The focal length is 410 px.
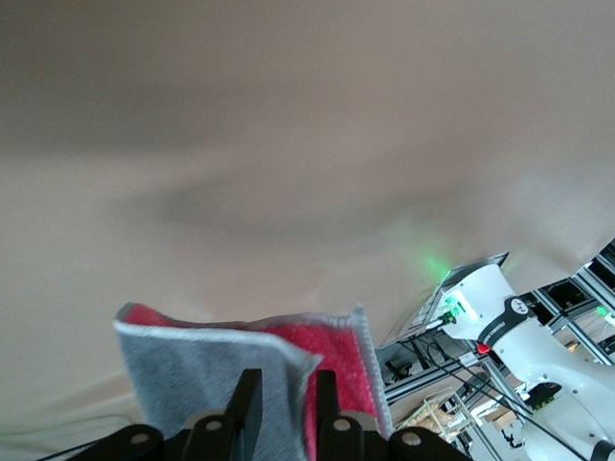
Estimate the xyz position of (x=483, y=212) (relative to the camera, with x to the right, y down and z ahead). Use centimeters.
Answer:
(32.3, -3.3, 73.6)

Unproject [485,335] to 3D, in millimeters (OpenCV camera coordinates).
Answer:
(390, 229, 870)

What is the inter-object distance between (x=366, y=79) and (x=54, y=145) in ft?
0.919

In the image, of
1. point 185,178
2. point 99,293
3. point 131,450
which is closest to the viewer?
point 131,450

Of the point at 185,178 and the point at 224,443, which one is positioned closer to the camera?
the point at 224,443

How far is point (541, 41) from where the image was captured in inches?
18.57

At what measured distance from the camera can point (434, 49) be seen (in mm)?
411

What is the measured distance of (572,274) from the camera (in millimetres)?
1415

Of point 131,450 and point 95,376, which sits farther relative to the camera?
point 95,376

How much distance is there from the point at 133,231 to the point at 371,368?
1.040 ft

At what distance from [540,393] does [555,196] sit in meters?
0.417

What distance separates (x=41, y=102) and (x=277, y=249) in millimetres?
311

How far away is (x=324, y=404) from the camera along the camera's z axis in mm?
132

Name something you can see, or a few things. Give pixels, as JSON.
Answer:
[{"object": "folded cloth", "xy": [237, 372]}]

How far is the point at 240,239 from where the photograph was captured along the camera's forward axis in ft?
1.617

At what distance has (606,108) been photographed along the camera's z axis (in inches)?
25.82

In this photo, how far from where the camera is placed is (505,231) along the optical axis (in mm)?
852

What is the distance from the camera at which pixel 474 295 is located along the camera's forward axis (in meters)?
0.892
